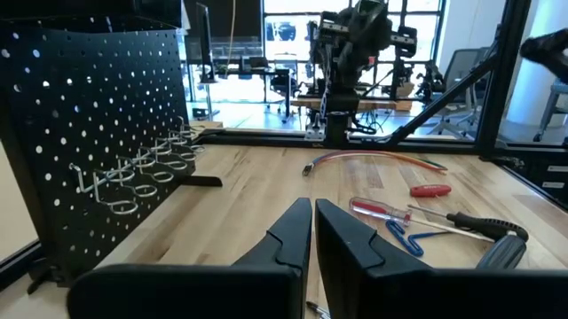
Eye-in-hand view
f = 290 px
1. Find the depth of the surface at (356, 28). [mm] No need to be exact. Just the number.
514
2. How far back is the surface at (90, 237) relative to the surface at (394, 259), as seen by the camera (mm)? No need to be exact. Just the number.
281
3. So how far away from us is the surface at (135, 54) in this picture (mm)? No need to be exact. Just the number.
400
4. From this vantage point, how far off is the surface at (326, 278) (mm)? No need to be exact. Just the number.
88
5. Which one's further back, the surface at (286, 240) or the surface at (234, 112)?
surface at (234, 112)
